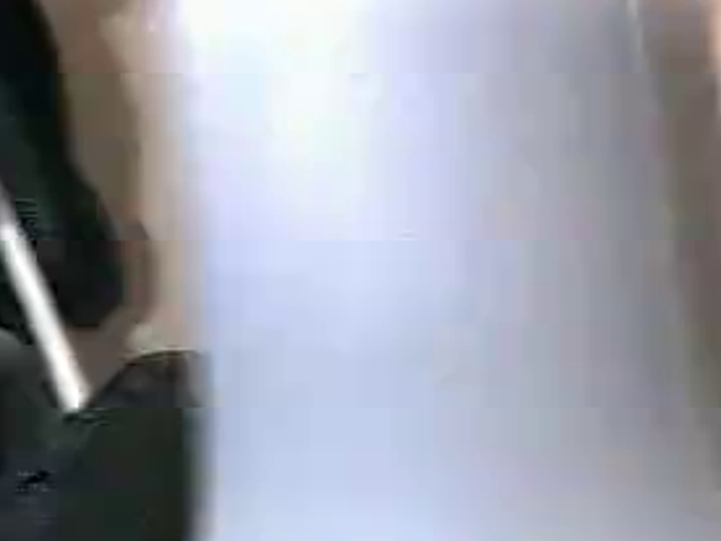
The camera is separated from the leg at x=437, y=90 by 69 millimeters.
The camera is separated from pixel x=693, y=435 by 66 millimeters.
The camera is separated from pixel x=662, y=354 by 67 millimeters.
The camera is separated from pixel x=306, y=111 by 73 millimeters.
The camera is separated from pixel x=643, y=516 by 63 millimeters.
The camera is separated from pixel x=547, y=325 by 66 millimeters.
